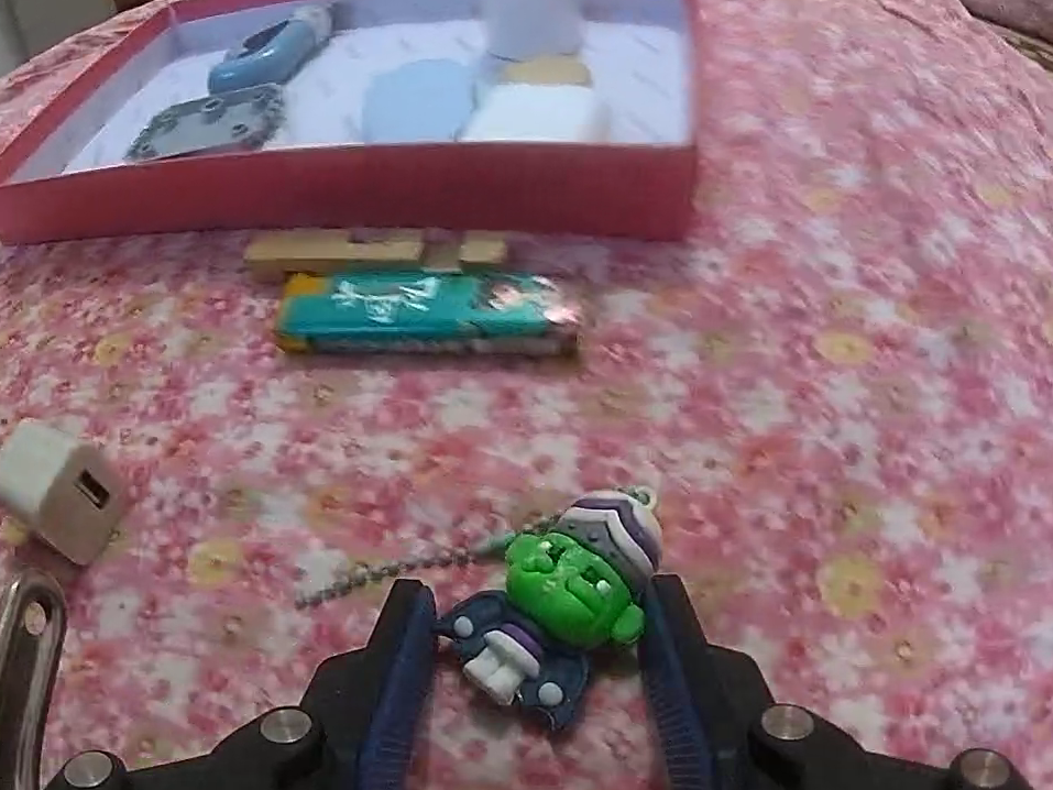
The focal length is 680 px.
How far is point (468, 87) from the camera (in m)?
0.213
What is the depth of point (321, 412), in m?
0.158
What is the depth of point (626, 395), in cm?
15.4
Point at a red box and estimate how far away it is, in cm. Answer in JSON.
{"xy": [610, 188], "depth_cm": 16.8}
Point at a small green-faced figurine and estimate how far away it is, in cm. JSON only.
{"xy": [580, 580], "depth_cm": 11.3}
